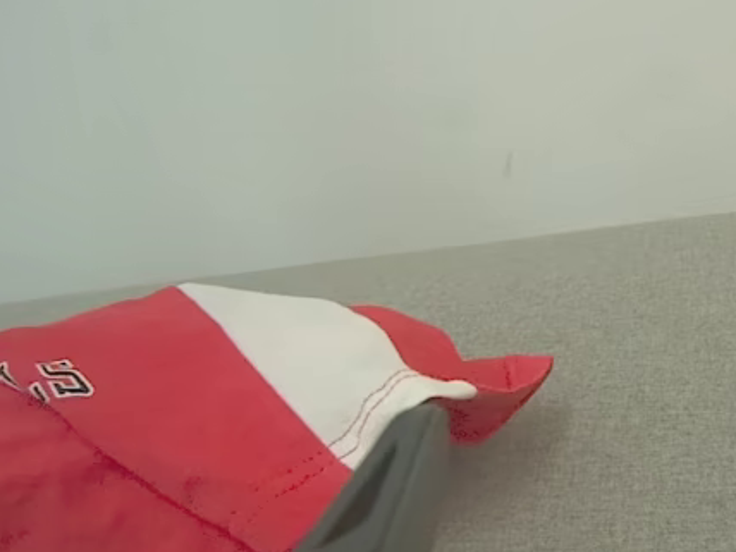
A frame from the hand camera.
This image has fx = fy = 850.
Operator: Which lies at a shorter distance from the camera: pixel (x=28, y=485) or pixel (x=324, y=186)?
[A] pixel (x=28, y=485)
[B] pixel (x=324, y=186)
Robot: A
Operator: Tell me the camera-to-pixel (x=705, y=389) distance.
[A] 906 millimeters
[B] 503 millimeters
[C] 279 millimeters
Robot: C
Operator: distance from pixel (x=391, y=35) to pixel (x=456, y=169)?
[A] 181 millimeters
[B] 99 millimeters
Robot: B
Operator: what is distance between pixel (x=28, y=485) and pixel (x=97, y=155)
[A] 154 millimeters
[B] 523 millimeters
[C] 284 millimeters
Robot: B
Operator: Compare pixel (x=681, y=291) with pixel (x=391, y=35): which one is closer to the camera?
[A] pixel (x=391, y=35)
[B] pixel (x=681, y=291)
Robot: B
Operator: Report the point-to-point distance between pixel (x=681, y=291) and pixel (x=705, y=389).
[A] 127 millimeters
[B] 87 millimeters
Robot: B
